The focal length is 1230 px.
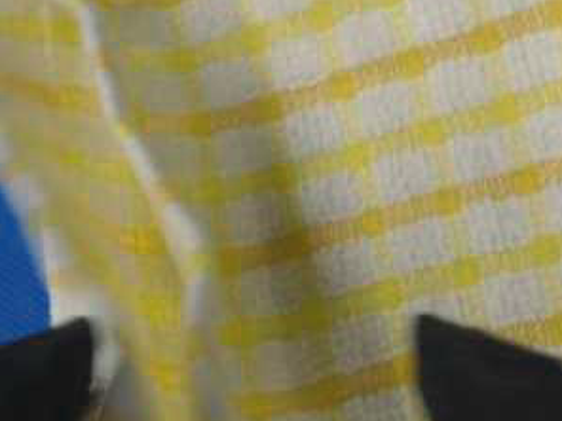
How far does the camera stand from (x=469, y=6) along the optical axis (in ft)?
0.683

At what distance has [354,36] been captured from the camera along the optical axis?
209mm

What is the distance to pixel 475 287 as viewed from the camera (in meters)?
0.198

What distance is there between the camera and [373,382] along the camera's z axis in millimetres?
197

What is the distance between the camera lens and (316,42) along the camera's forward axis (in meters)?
0.209

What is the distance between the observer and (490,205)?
200mm

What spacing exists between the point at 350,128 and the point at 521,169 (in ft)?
0.094

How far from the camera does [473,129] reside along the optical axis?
0.667ft

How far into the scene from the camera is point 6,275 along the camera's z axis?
0.745 feet

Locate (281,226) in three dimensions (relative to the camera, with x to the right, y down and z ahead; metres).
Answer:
(0.000, 0.003, 0.202)

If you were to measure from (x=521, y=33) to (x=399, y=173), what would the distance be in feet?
0.101

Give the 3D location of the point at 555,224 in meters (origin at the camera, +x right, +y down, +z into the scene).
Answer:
(0.044, 0.002, 0.198)

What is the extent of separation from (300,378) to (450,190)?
39mm

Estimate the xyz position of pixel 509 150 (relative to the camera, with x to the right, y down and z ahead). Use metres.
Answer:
(0.037, -0.010, 0.202)

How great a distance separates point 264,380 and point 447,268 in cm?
3.4

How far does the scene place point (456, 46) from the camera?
0.679ft
